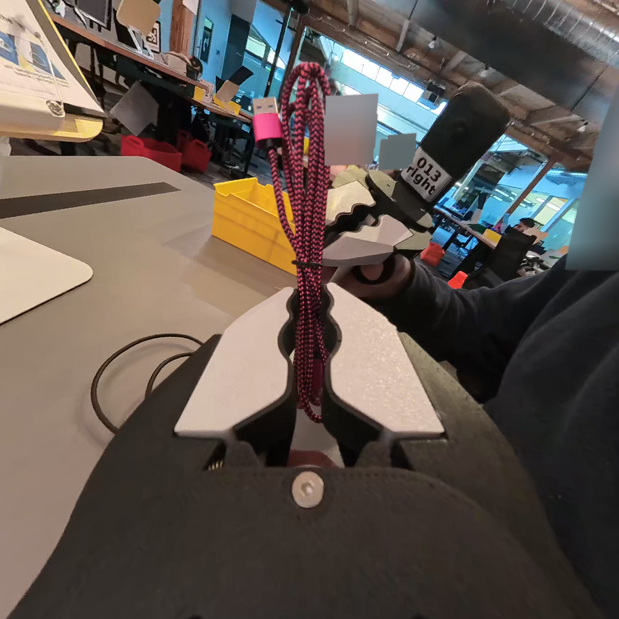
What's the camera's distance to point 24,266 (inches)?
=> Close to 11.8 in.
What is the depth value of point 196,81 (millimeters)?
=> It's roughly 2398 mm from the lens.
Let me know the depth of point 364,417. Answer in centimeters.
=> Looks like 6.5 cm.
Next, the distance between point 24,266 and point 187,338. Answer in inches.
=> About 7.8 in, straight-line.
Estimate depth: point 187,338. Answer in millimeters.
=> Looks like 316 mm.
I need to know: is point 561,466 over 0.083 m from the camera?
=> Yes.
